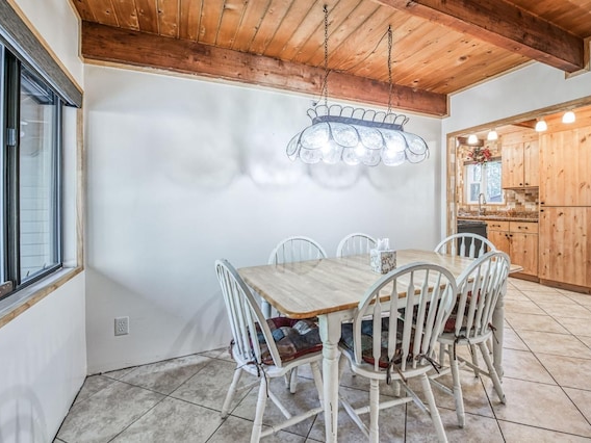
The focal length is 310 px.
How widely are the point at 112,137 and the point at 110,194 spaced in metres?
0.39

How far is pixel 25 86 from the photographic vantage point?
1518mm

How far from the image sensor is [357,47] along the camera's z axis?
239cm

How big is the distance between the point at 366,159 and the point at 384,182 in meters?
0.96

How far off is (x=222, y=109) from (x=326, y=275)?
155cm

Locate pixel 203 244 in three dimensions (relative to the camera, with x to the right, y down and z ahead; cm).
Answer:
(-70, 18, 244)

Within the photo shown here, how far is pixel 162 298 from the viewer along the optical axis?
2.33 m

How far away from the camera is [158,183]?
7.55 ft

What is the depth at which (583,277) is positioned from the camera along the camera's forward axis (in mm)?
3687

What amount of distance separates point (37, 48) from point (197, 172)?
3.75 ft

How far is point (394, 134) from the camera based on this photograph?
2.01m

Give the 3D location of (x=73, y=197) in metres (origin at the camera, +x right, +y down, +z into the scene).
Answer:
(-1.38, -0.15, 2.00)

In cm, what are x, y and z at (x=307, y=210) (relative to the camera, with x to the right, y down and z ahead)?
(11, -10, 280)

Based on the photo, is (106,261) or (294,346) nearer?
(294,346)

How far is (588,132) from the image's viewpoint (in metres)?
3.64

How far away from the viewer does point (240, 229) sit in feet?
8.37

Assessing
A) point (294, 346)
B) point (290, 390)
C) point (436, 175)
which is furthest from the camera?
point (436, 175)

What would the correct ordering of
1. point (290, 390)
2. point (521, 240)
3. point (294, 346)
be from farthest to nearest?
point (521, 240), point (290, 390), point (294, 346)

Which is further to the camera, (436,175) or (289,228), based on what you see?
(436,175)

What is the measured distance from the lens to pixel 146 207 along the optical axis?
2273 millimetres

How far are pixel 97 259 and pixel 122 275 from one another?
19 centimetres

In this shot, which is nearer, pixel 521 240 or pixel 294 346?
pixel 294 346

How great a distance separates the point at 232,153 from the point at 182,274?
1006mm
